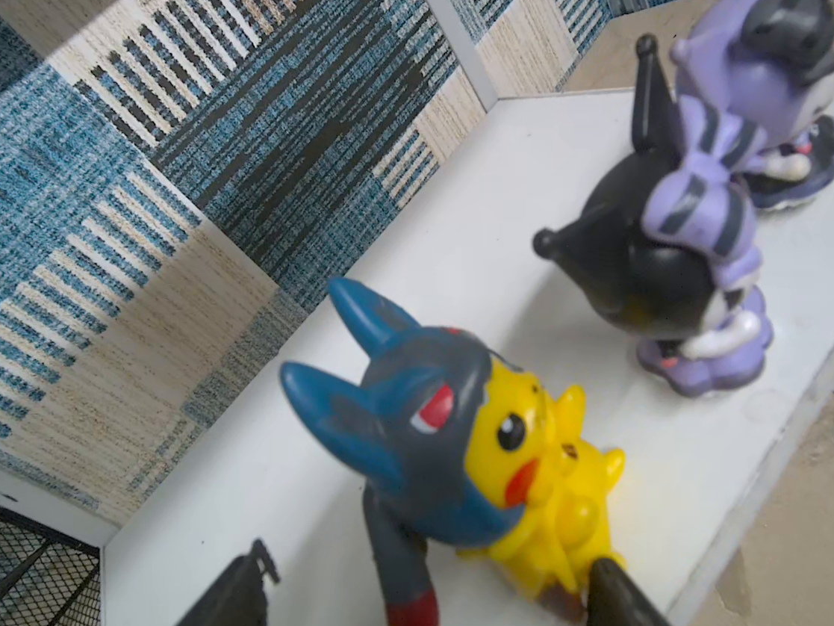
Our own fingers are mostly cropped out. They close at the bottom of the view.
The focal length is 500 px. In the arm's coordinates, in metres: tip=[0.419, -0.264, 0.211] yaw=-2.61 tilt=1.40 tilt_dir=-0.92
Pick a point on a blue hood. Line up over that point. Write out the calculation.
Blue hood: at (417, 460)
Where the gripper would land: (423, 588)
Error right in the picture ≈ 0.017 m
Error up in the picture ≈ 0.005 m
Picture right, in the arm's axes = (cos(yaw), sin(yaw)) = (cos(-2.61), sin(-2.61)) = (-0.862, -0.507)
Picture up, in the arm's axes = (-sin(yaw), cos(yaw)) = (0.507, -0.862)
Move = error right * picture right + error up * picture up = 0.017 * (-0.862, -0.507) + 0.005 * (0.507, -0.862) = (-0.012, -0.013) m
Target = tip + move = (0.419, -0.264) + (-0.012, -0.013) = (0.407, -0.277) m
Distance to move = sqrt((-0.012)^2 + (-0.013)^2) = 0.018 m
Lined up to begin with (within 0.02 m)? 0.018 < 0.02, so yes
